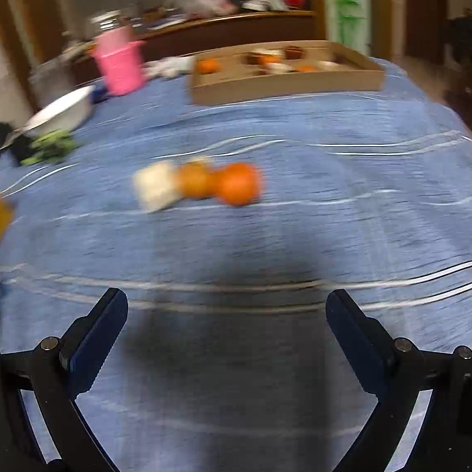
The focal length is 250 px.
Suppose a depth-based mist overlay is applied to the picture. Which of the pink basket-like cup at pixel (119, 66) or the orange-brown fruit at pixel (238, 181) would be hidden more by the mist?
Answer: The pink basket-like cup
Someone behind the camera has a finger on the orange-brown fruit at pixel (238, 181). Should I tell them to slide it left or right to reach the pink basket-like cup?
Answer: Left
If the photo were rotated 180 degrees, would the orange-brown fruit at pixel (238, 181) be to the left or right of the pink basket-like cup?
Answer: Left
